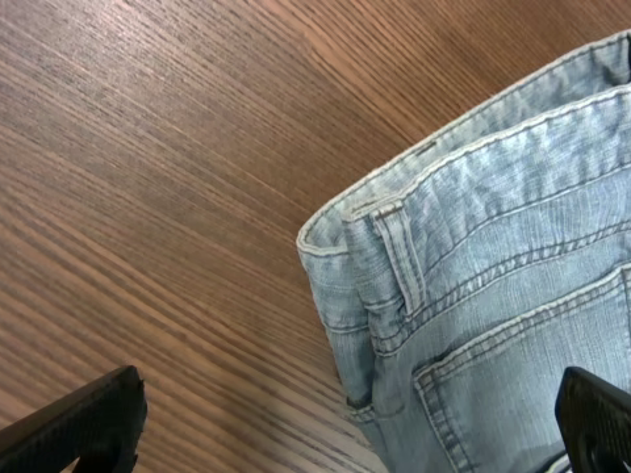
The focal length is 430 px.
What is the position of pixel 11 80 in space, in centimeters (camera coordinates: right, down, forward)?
(-12.1, -6.3, 18.2)

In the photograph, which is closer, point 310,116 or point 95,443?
point 95,443

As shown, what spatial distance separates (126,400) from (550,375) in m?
0.211

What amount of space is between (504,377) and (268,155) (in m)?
0.163

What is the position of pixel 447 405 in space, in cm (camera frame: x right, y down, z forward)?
(6.8, 8.7, 21.4)

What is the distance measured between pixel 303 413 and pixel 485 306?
4.34 inches

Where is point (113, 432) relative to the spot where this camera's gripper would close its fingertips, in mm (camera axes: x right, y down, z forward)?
(-47, 5, -8)

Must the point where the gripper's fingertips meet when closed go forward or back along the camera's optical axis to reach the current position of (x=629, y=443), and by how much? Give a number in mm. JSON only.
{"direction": "back", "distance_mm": 28}

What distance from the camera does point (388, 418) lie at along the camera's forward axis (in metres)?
0.220

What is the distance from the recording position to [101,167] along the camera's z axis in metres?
0.192

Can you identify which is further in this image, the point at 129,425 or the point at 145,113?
the point at 145,113

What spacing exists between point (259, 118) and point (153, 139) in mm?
47

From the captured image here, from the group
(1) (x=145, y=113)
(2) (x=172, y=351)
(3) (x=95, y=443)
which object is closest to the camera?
(3) (x=95, y=443)

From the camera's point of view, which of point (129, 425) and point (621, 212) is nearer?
point (129, 425)

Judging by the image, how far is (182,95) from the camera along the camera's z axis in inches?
7.48

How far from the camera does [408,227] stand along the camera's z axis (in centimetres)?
17.8

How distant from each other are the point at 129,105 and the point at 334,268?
0.366 feet

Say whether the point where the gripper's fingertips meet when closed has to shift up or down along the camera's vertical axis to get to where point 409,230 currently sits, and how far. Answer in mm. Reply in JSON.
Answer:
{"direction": "up", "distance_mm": 36}

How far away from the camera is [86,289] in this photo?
20.0cm

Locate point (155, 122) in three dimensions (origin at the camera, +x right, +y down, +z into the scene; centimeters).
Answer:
(-6.8, -4.9, 19.1)

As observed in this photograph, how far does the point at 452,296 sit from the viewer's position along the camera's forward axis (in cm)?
20.5

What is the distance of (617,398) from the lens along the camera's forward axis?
7.1 centimetres

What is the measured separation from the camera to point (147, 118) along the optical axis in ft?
0.624

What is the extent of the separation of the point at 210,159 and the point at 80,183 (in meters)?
0.055

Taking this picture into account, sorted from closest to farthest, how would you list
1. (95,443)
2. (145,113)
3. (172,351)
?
(95,443), (145,113), (172,351)

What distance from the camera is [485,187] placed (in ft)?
0.618

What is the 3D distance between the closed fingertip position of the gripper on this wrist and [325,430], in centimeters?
15.2
